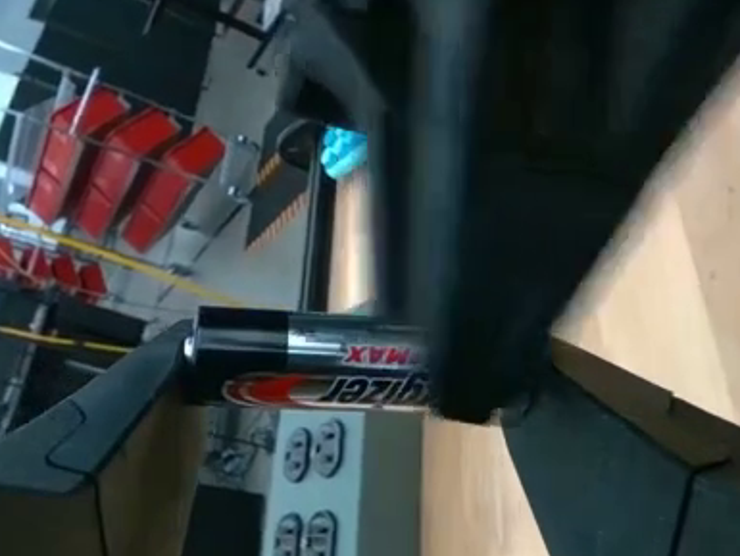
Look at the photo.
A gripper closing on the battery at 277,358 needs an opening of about 1.3 cm.
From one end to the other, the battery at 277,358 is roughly 3.3 cm.
